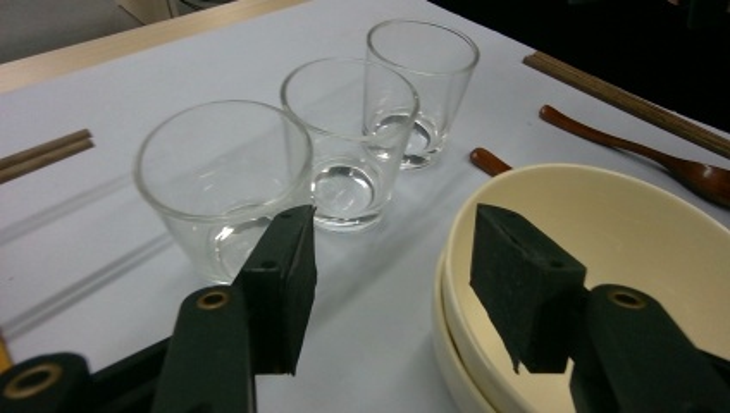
camera depth of the spoon at (698, 176) (cm): 29
estimated 3D distance, the surface at (310, 16) to the spoon at (698, 176) (cm): 41
closer one (the surface at (326, 308), the surface at (565, 172)): surface at (565, 172)
the surface at (720, 221) depth value (cm): 28
more distant of the surface at (104, 228) / the surface at (310, 16): surface at (310, 16)
the surface at (315, 346) distance to camera (cm): 20
the surface at (107, 226) depth (from camera) (cm): 23
